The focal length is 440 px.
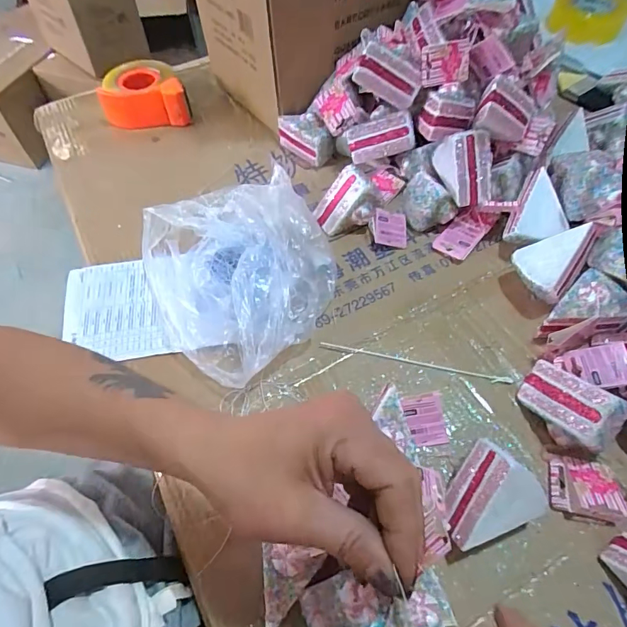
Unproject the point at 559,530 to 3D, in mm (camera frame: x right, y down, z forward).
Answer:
(228, 200, 404)

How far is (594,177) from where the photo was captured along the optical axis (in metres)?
0.490

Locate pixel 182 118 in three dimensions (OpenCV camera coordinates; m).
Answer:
(-0.217, -0.322, 0.729)

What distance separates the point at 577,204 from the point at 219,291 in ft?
1.406

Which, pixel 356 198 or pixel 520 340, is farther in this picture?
pixel 356 198

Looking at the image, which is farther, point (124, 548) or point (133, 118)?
point (133, 118)

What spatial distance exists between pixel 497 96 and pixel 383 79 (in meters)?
0.139

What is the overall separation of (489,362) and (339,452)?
33.0cm

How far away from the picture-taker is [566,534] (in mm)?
402

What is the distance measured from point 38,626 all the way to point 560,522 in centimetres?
43.0

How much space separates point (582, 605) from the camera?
376mm

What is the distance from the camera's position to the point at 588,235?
1.570 feet

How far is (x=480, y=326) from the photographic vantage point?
522mm

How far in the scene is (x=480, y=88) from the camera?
0.588 m

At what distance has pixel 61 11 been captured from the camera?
1552 mm

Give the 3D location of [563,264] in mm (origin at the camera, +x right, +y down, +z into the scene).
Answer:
(273, -53, 480)

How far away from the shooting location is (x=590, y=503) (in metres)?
0.392

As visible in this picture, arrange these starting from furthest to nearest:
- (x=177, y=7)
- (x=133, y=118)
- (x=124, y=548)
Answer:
1. (x=177, y=7)
2. (x=133, y=118)
3. (x=124, y=548)

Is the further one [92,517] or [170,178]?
[170,178]

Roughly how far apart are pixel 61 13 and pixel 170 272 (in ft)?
5.203

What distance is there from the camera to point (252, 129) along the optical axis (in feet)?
2.375

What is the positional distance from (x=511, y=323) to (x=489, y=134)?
24.1cm

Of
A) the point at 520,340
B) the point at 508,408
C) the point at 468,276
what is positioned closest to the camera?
the point at 508,408
